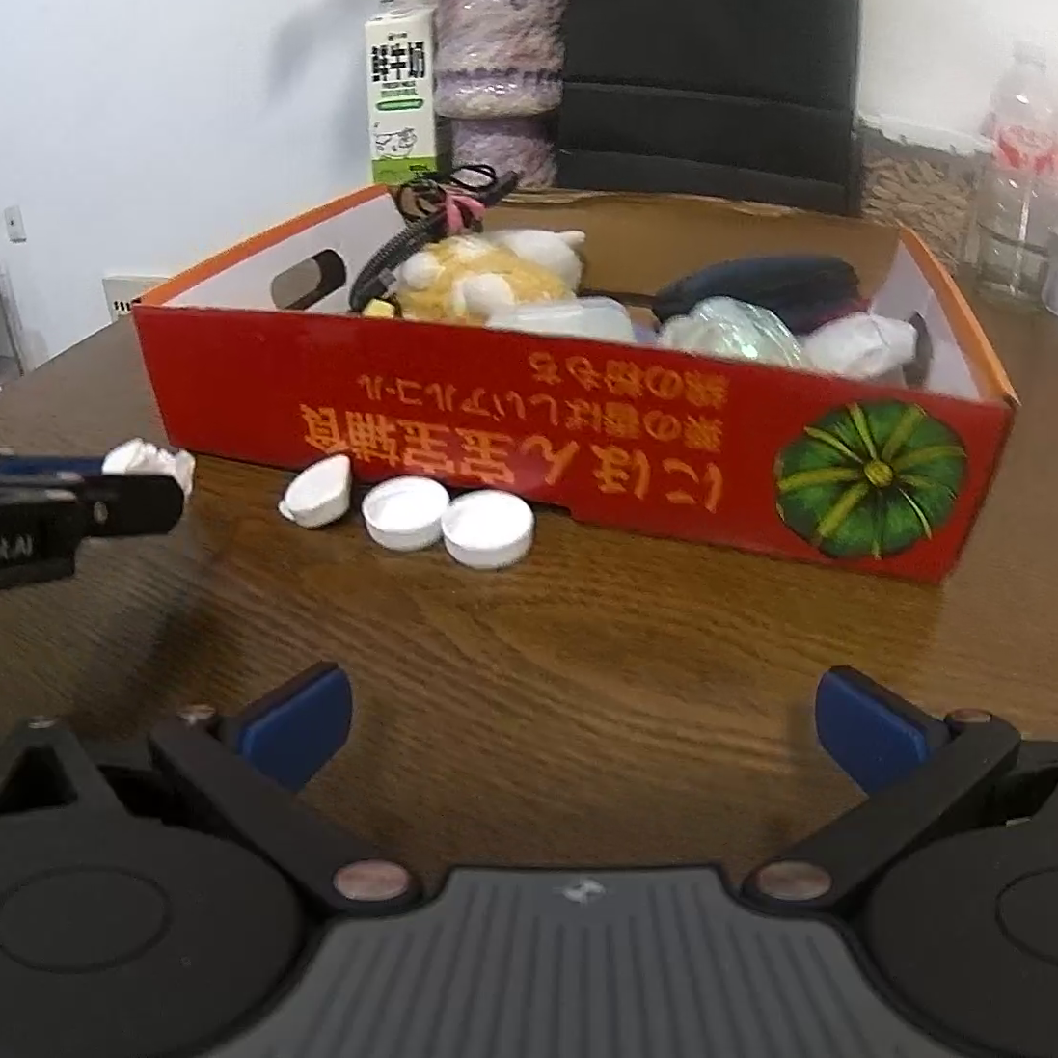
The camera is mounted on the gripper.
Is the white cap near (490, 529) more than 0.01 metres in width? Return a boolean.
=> True
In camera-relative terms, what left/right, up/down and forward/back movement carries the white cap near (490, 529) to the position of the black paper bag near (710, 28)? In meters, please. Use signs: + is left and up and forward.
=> -0.132, +0.395, +0.256
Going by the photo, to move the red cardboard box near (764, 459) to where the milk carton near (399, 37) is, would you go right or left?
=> left
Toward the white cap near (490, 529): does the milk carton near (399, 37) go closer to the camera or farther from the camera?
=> closer
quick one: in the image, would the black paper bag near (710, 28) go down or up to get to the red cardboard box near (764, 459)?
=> down
